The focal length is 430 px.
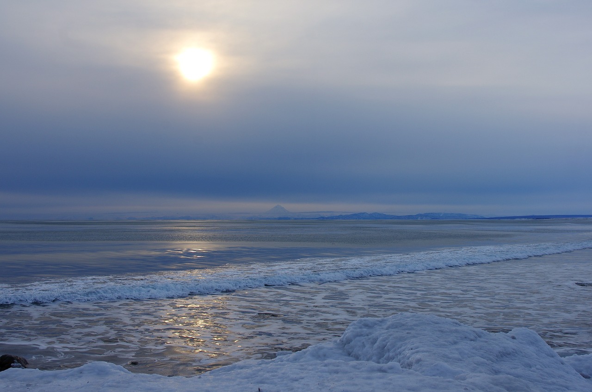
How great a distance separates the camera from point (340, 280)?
22.8m

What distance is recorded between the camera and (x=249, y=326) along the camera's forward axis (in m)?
12.6

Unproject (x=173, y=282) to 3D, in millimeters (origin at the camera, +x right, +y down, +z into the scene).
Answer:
(-5783, 4088, 20391)

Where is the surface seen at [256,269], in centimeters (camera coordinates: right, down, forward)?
(-238, 444, 2602)

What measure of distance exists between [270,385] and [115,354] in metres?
4.57

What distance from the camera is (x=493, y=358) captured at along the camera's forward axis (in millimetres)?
8227

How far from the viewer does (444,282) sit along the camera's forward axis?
2205 centimetres

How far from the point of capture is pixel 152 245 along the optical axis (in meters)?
51.7

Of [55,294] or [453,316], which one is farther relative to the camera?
[55,294]

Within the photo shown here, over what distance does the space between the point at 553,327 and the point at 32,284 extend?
826 inches

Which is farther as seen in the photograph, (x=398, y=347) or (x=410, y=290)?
(x=410, y=290)

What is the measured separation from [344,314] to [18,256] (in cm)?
3224

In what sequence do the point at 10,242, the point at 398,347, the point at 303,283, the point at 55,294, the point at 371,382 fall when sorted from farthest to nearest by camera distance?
the point at 10,242, the point at 303,283, the point at 55,294, the point at 398,347, the point at 371,382

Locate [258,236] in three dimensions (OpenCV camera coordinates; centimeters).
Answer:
(-642, 694, 7444)

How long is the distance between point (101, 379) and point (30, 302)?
35.4 ft

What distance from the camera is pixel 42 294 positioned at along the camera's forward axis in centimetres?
1709

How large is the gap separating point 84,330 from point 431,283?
16000 millimetres

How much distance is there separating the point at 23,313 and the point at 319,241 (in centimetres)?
4593

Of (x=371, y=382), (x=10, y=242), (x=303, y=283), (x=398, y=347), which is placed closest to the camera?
(x=371, y=382)

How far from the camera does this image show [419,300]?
17.0 m

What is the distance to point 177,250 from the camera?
42.8 m

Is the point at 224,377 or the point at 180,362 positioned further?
the point at 180,362

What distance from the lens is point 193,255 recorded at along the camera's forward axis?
36969 mm
